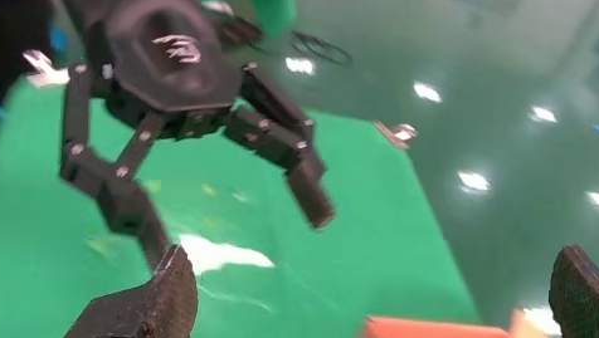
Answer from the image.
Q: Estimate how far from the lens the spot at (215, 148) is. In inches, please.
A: It's 31.2 inches away.
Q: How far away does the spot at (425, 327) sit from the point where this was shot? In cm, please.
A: 58.2 centimetres or so.
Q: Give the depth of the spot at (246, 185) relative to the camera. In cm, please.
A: Estimated at 75.0 centimetres.
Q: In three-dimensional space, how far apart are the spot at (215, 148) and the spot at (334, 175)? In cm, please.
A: Approximately 17.7 centimetres.
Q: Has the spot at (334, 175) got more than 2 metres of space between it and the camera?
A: no
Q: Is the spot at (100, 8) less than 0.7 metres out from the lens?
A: yes
